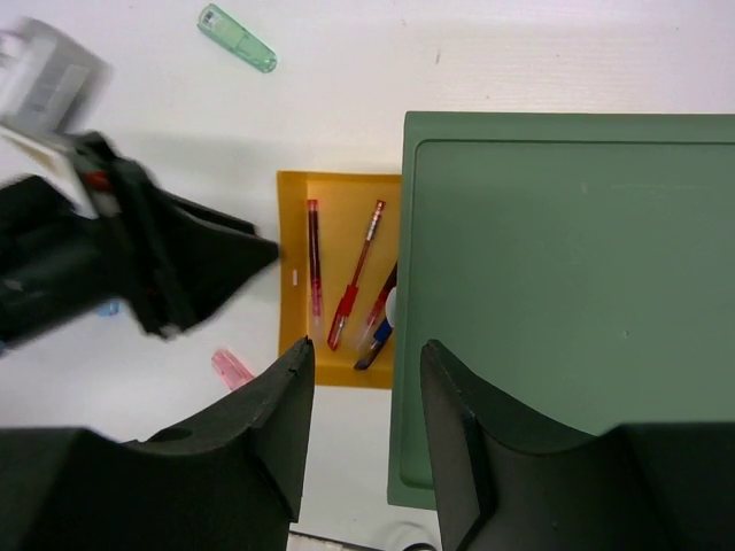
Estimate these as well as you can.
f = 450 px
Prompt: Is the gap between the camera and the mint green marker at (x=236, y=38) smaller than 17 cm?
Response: No.

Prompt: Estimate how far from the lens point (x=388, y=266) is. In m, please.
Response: About 0.425 m.

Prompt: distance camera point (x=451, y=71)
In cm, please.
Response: That's 40.2 cm.

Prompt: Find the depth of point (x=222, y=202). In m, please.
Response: Somewhere near 0.450 m.

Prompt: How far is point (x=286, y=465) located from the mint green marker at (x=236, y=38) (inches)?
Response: Best guess: 17.1 in.

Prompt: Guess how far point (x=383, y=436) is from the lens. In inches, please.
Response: It's 17.5 in away.

